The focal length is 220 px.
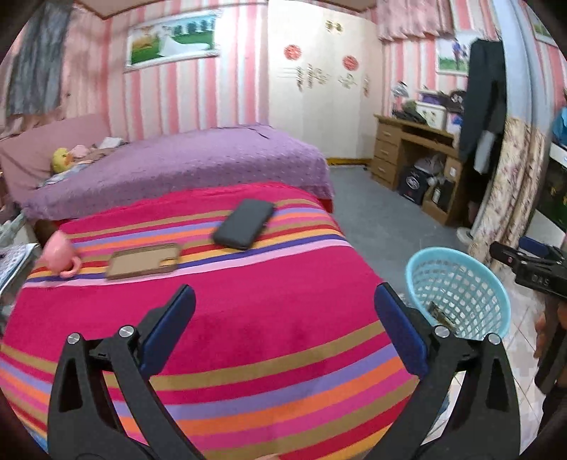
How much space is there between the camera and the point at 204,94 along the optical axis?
7.720 feet

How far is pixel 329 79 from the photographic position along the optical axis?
2.132 meters

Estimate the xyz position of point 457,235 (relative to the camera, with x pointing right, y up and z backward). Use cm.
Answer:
(134.6, -8.2, -129.5)

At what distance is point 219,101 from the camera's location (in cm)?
246.9

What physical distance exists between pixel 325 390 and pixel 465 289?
1.342 feet

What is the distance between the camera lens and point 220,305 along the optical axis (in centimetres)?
26.2

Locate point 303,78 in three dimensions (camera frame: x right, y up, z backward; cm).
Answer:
(22.7, 166.0, -205.8)

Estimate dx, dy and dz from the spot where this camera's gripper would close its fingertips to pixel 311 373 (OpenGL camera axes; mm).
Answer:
(30, -120, -59)

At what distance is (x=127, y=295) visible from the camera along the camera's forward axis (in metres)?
0.258

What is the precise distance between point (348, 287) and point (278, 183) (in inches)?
15.12

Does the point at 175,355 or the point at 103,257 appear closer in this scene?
the point at 175,355

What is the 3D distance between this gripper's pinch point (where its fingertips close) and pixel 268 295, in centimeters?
16.2

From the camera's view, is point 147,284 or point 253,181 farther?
point 253,181

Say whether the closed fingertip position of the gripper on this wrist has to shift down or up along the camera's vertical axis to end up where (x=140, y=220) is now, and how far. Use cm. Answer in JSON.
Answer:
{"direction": "up", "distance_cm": 4.5}

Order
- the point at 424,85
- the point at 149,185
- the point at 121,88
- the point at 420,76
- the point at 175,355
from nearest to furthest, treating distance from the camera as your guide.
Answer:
the point at 175,355, the point at 149,185, the point at 424,85, the point at 420,76, the point at 121,88

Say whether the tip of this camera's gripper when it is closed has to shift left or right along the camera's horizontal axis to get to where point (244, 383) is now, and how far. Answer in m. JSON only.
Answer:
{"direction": "left", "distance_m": 0.039}

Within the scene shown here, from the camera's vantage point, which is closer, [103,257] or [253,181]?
[103,257]

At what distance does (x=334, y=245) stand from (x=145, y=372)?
0.351 metres

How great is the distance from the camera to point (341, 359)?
0.661 ft

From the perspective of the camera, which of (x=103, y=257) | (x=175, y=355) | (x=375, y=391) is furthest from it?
(x=103, y=257)

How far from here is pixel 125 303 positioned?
0.801 ft

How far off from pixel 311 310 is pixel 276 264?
0.099 meters

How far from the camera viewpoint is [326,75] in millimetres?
2101

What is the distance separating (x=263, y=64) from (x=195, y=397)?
294.9 cm

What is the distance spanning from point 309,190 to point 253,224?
82.4 centimetres

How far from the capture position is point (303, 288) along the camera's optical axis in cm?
29.1

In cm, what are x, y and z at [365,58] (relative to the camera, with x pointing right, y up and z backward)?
(106.0, 213.8, -205.8)
